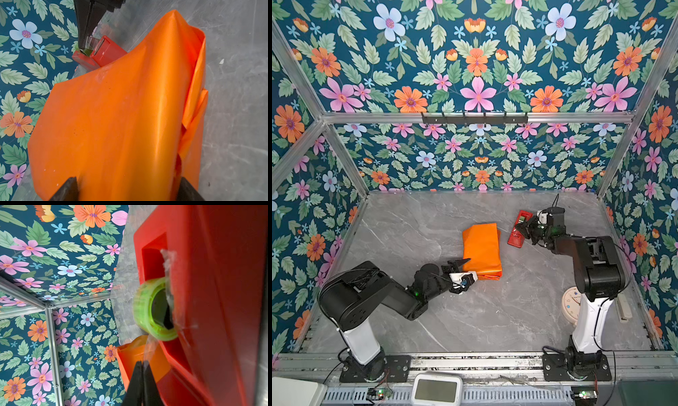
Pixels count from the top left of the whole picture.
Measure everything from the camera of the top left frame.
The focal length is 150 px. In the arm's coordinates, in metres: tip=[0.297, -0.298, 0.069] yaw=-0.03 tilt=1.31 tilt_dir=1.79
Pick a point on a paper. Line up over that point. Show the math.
Paper: at (119, 117)
Going straight down, the gripper lands at: (126, 187)
Offset right in the picture ≈ 0.012 m, after correcting for the viewing angle (in raw pixels, the point is left of the landing spot)
Offset up in the picture ≈ 0.036 m
Picture right, in the arm's axes = (cos(yaw), sin(yaw)) = (cos(-0.03), sin(-0.03)) = (1.000, -0.030)
Picture up, in the arm's axes = (-sin(yaw), cos(yaw)) = (0.030, 1.000)
Move = offset right · picture right + offset up · picture up = 0.012 · (1.000, -0.030) + 0.036 · (0.030, 1.000) = (0.013, 0.036) m
Goal = tip + move = (0.297, -0.298) + (0.013, 0.036) = (0.310, -0.262) m
Length of the move = √(0.013² + 0.036²) = 0.038 m
Lined up before the move (within 0.02 m)? 0.038 ≥ 0.02, so no
